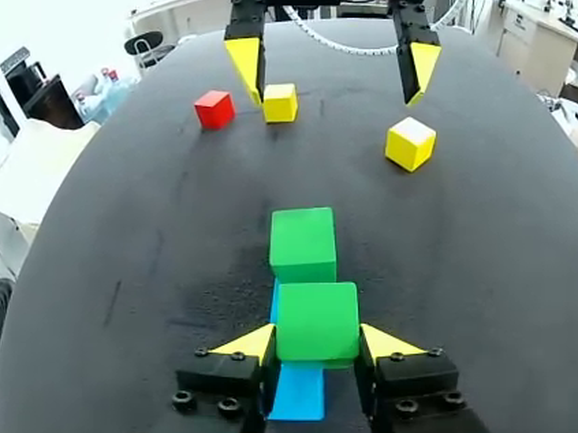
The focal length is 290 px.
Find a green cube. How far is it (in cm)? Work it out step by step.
Position in the image: (317, 321)
Edges: (276, 321), (358, 321)
Apparent size = 358 - 276 = 82 px
Actual size ≈ 3.2 cm
Distance = focal length × actual size / apparent size = 290 × 3.2 / 82 = 11.3 cm
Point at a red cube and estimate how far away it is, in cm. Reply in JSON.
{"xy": [213, 107], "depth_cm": 27.3}
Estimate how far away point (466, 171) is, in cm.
23.7
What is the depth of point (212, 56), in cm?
44.5
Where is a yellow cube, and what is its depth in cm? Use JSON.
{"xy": [410, 141], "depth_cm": 21.7}
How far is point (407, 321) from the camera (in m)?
0.165
